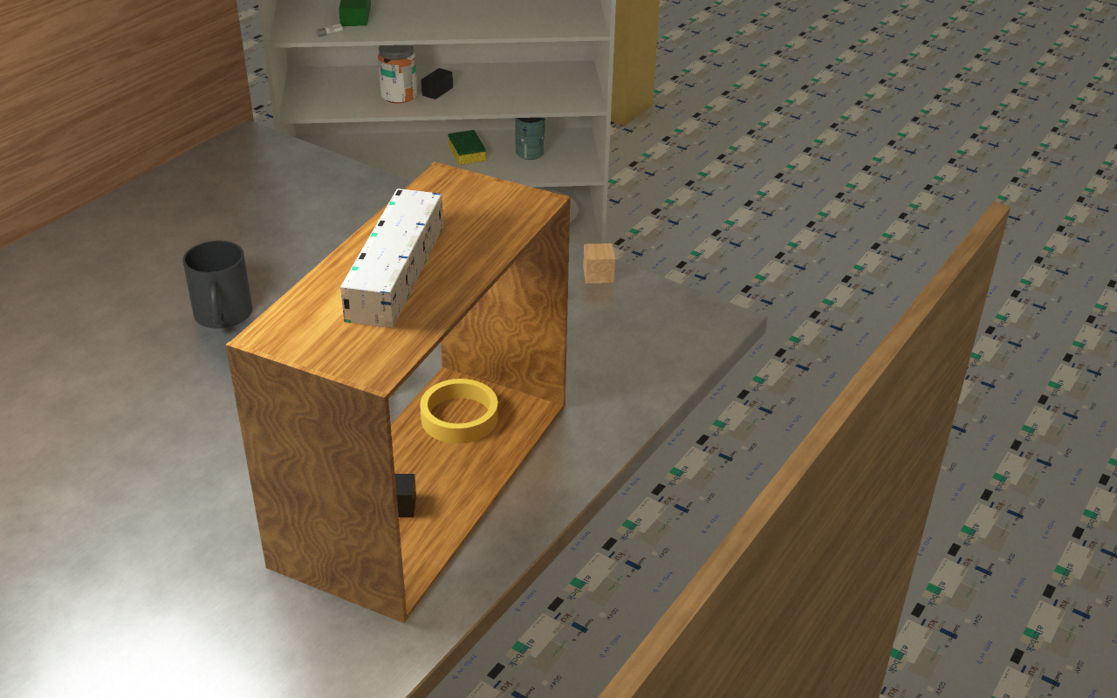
**Question:** Depth of the block at pixel [599, 263] from the viewer?
**Answer:** around 1.79 m

**Question:** depth of the point at [647, 628]
**Answer:** around 2.15 m

**Question:** Please give distance of the box at pixel [392, 259] from the mug at pixel [217, 289].
**Answer:** around 0.53 m

**Question:** depth of the mug at pixel [217, 289]
**Answer:** around 1.67 m

**Question:** Is the point at [424, 472] or the box at pixel [392, 259] the nearer one?
**Answer:** the box at pixel [392, 259]

**Question:** Between the point at [748, 167] and the point at [402, 58], which is further from where the shot was taken?
**Answer:** the point at [748, 167]

**Question:** Estimate how far from the lens the point at [113, 279] is.
**Answer:** around 1.80 m

